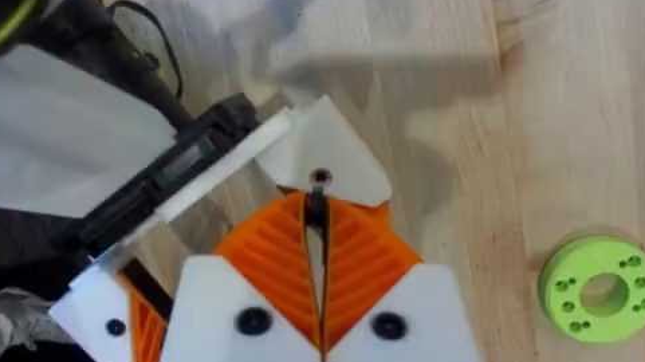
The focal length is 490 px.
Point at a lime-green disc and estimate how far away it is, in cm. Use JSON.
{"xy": [608, 321], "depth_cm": 39.2}
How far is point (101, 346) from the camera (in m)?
0.249
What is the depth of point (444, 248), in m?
0.408
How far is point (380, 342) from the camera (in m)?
0.134
